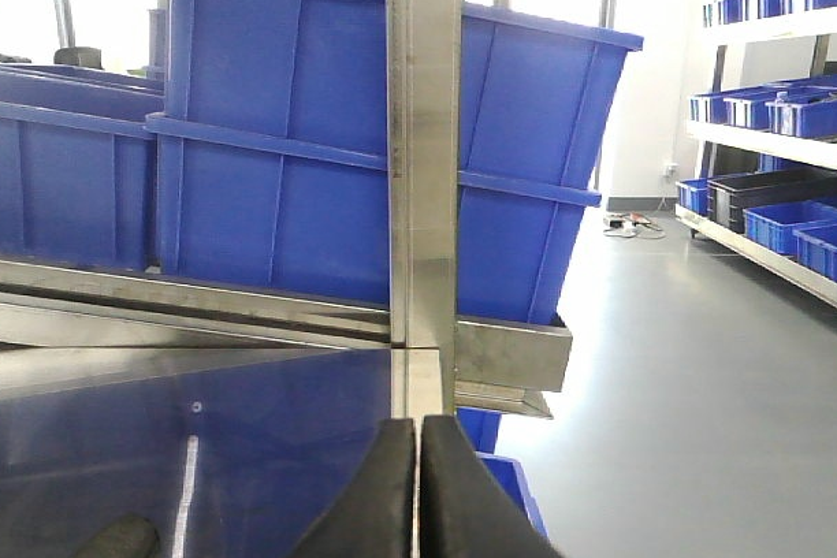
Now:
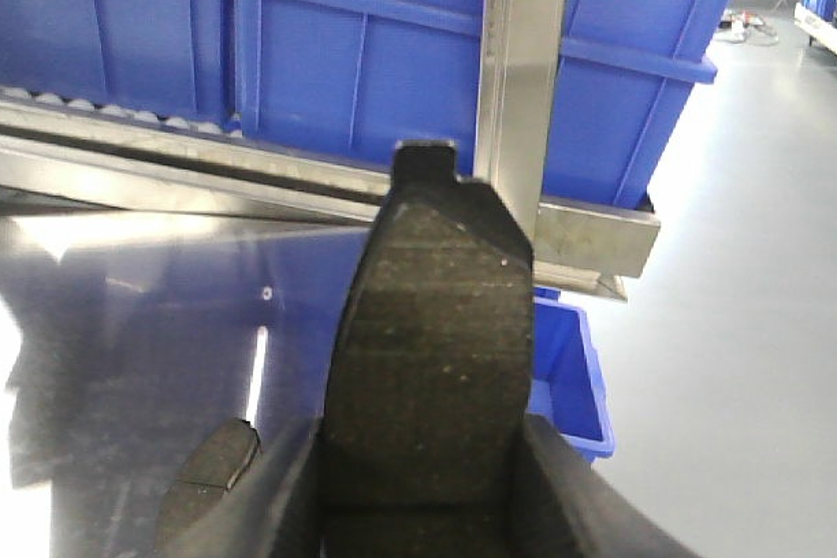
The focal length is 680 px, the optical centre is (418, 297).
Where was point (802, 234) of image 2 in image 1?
[718, 394]
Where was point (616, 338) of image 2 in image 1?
[557, 504]
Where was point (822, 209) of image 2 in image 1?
[732, 371]
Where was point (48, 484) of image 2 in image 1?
out of view
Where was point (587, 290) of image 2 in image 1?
[512, 410]
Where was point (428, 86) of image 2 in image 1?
[344, 219]
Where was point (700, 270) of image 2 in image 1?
[630, 432]
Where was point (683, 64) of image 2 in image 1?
[571, 190]
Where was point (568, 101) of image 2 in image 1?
[473, 227]
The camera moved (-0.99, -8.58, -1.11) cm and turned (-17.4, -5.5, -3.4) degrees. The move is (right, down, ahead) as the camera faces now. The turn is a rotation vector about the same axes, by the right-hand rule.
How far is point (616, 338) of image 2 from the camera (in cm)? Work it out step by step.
Match in image 1: (557, 504)
Lens distortion: small
With the camera's turn undone = (557, 504) rotated by (17.4, 5.5, 3.4) degrees = (613, 303)
Shift in y = 303 - 338 = -35 px
Pixels from centre = 303 - 297 = 6 px
Depth = (focal length * move down - pixels from centre * move ahead) / shift = (680 * (-8.58) - 6 * (-1.11)) / (-35) = (-5834.4 - (-6.66)) / (-35) = -5827.74 / (-35) = 166.5 cm
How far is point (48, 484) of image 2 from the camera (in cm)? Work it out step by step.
Match in image 1: out of view, so can't triangulate
Depth by eye ≈ 40.0 cm
